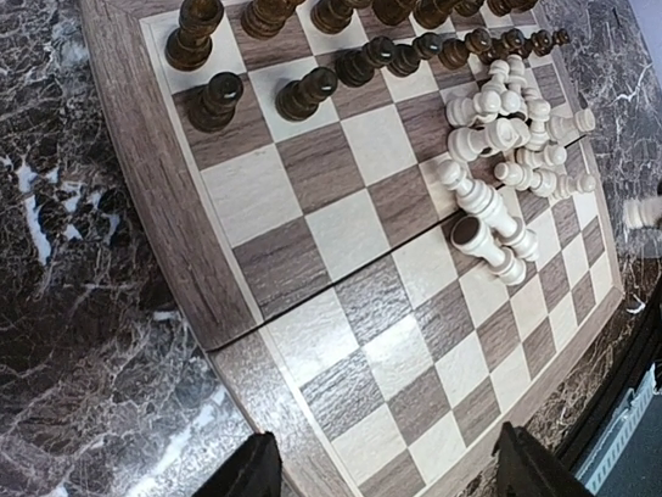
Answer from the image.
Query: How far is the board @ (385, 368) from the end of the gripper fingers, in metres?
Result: 0.081m
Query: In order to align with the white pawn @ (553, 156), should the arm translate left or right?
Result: Right
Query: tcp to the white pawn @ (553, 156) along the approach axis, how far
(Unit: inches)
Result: 5.7in
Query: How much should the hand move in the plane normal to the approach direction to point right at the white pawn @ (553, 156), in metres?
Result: Right: 0.091m, up: 0.038m
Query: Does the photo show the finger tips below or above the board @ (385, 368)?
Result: Below
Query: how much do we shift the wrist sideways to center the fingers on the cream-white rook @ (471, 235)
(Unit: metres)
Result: Right: 0.039m
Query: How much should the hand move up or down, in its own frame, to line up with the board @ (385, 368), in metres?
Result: Down: 0.037m
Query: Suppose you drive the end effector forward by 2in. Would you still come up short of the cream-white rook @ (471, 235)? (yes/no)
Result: Yes
